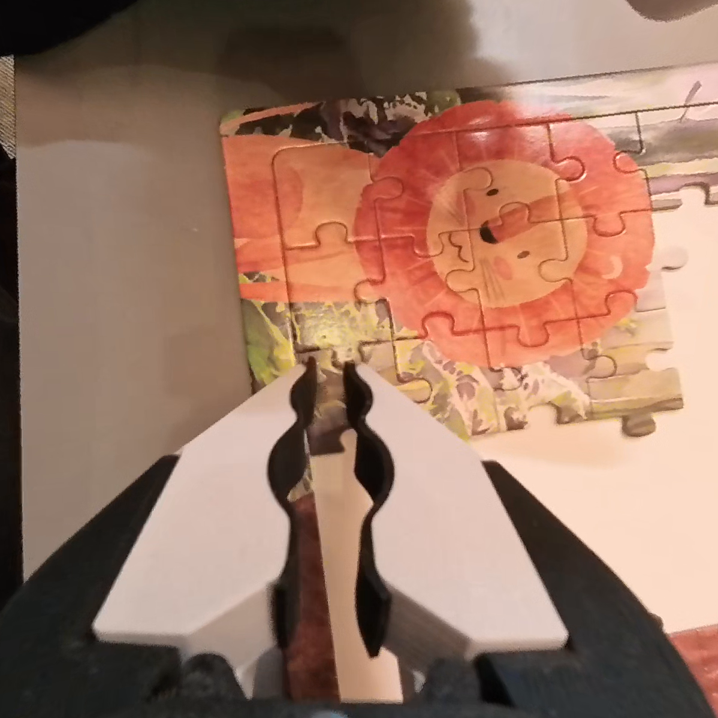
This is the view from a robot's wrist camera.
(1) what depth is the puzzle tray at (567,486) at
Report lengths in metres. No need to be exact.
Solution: Roughly 0.16 metres.
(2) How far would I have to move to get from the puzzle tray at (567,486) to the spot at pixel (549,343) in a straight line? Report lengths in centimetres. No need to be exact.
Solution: Roughly 5 centimetres.
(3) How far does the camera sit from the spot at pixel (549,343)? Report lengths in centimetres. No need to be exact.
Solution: Roughly 17 centimetres.
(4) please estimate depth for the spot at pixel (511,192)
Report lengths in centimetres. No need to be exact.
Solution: Roughly 17 centimetres.
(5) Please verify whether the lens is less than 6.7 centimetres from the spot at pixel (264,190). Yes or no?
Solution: No.
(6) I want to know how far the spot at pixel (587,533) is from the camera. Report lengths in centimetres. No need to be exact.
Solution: Roughly 16 centimetres.
